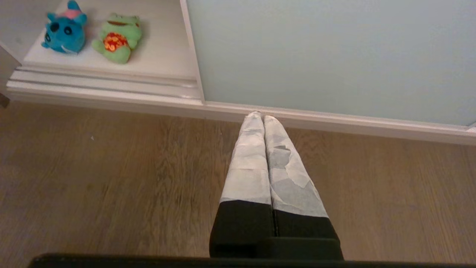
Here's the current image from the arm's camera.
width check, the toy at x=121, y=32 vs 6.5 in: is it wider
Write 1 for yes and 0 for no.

0

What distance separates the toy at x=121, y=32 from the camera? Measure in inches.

28.8 in

